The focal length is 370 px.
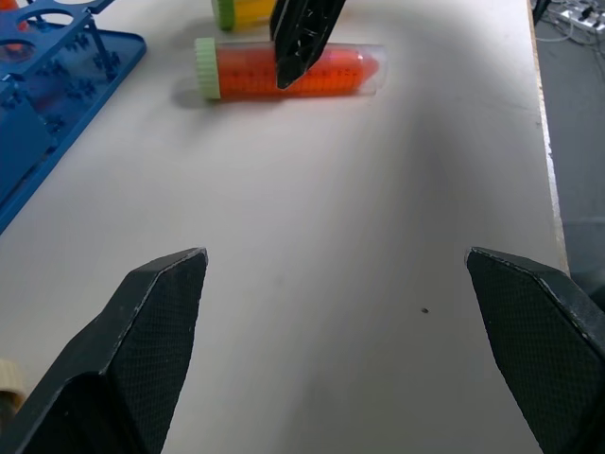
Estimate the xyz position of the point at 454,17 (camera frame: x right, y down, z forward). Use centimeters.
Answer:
(12.8, -17.6, 31.0)

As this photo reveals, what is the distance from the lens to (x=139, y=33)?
0.926 feet

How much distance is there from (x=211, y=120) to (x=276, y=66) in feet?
0.16

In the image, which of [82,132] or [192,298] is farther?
[82,132]

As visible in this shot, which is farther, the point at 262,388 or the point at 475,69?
the point at 475,69

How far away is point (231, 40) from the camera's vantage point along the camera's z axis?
28.4 cm

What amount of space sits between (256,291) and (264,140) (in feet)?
0.32

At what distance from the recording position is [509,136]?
22.1 centimetres

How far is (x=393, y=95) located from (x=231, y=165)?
0.12m

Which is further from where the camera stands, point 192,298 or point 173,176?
point 173,176

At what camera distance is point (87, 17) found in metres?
0.21

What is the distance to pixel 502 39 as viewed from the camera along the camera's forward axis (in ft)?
0.96

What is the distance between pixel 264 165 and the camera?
20.2 centimetres

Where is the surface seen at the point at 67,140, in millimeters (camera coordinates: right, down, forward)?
(-132, -49, 208)

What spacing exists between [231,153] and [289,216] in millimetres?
55

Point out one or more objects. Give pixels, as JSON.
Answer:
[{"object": "yellow tube", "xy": [241, 12]}]

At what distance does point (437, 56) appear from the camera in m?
0.27

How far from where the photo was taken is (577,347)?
0.06 metres
